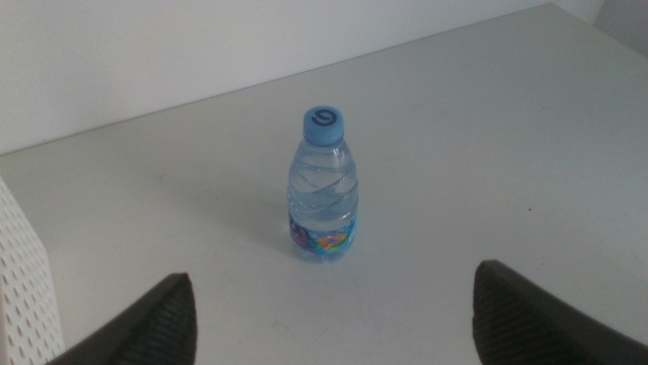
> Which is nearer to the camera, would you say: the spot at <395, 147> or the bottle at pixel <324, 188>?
bottle at pixel <324, 188>
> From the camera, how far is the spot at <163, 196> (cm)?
51.0
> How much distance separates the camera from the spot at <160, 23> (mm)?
518
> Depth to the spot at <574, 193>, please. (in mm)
503
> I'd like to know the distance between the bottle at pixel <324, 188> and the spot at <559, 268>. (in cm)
24.9
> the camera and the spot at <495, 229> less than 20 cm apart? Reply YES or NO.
NO.
